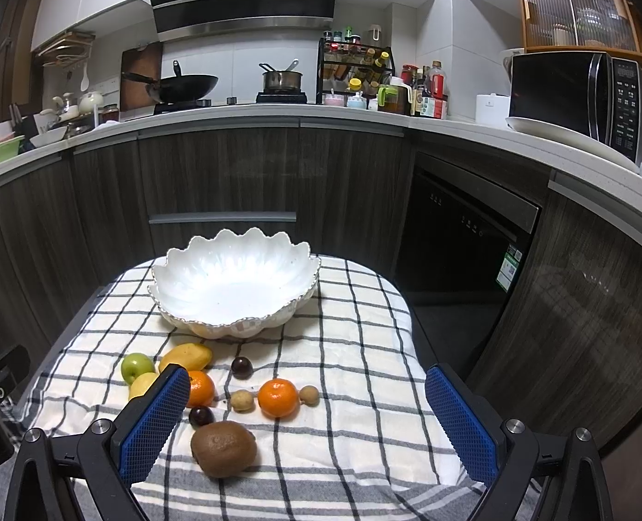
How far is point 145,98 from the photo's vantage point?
1.16 metres

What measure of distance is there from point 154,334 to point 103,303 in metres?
0.17

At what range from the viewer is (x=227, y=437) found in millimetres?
214

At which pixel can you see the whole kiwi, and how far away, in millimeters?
(224, 449), 203 millimeters

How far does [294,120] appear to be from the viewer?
86.3 cm

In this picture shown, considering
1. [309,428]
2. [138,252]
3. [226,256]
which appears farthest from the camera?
[138,252]

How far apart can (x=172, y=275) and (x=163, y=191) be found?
0.64 m

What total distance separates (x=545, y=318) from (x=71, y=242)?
1541 mm

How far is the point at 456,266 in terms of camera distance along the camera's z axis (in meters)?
0.68

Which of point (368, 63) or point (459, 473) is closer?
point (459, 473)

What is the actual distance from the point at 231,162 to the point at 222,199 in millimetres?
145

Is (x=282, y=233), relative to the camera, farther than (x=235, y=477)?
Yes

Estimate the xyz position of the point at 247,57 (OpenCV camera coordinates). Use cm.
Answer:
(-36.0, -106.0, 116.5)

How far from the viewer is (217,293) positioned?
483mm

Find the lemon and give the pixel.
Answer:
[141,385]

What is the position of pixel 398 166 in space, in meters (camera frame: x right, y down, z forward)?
(0.276, -0.341, 0.959)

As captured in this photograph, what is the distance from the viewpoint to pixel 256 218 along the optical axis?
101.5 centimetres

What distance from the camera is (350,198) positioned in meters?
1.01

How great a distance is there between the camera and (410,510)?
18.7 centimetres
